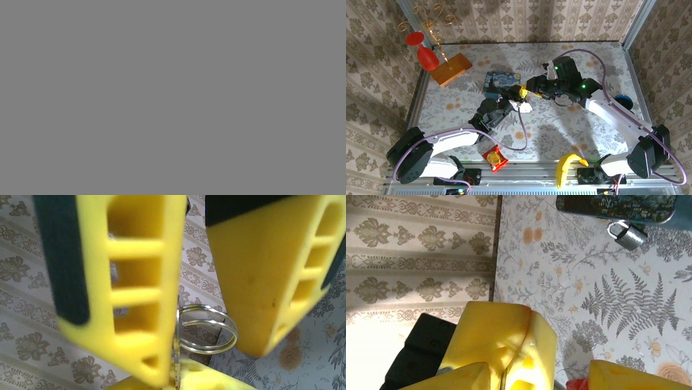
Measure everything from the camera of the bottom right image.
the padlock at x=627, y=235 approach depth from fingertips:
23.2 centimetres.
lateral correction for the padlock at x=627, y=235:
Right.
